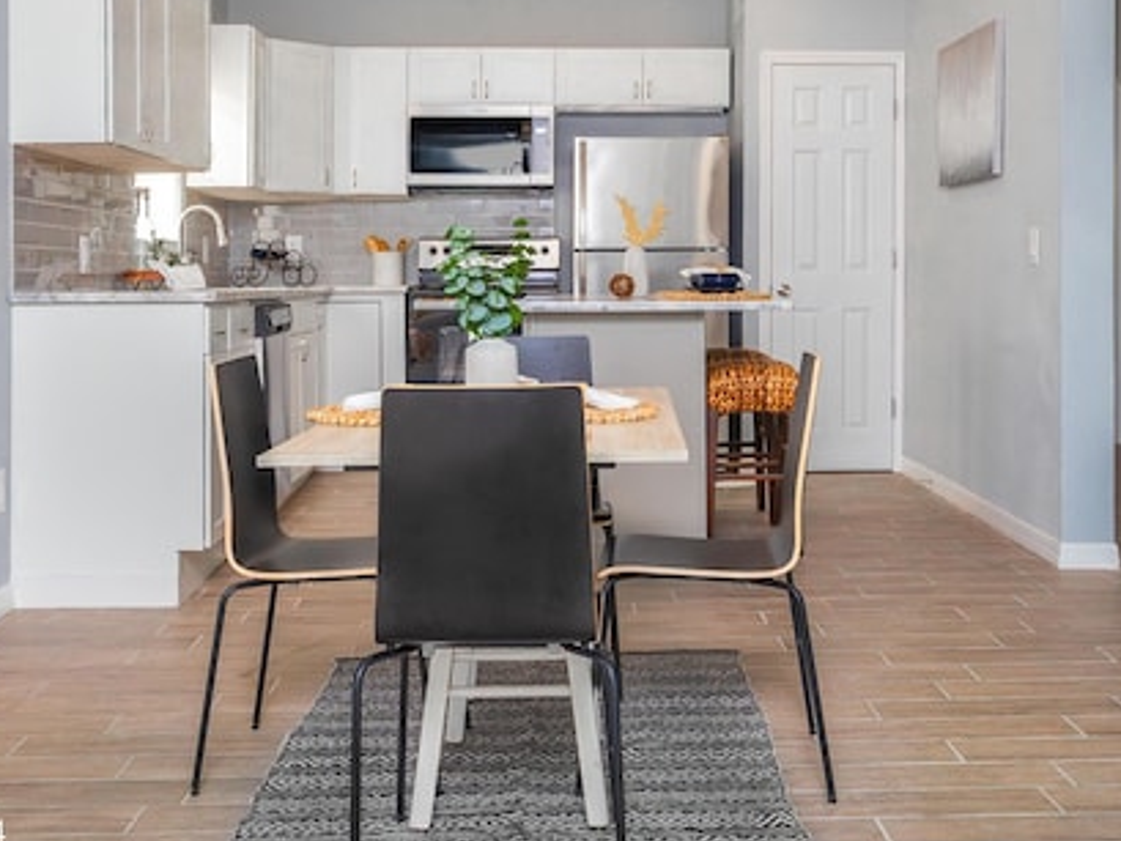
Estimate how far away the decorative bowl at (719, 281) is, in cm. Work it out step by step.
Edge pixels: (684, 277), (750, 277)
Physical size ~ 23.6 cm
Apparent size = 750 - 684 = 66 px
Focal length ~ 1290 px
Distance from the camera = focal length * physical size / apparent size = 1290 * 23.6 / 66 = 461.3 cm
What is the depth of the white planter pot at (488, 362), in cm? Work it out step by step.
Edge pixels: (464, 362), (519, 362)
Physical size ~ 11.2 cm
Apparent size = 519 - 464 = 55 px
Distance from the camera = focal length * physical size / apparent size = 1290 * 11.2 / 55 = 262.7 cm
